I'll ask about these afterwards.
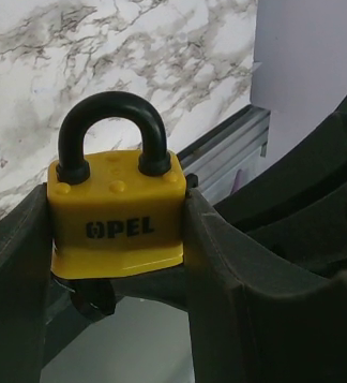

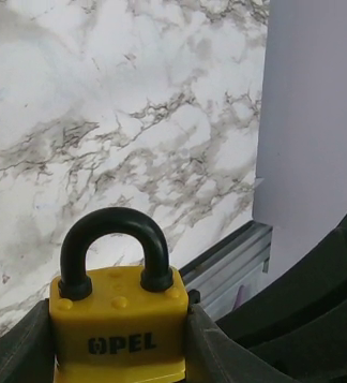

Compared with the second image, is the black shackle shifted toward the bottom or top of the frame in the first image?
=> top
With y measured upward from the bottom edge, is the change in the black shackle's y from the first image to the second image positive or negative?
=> negative
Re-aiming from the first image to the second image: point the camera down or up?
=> up
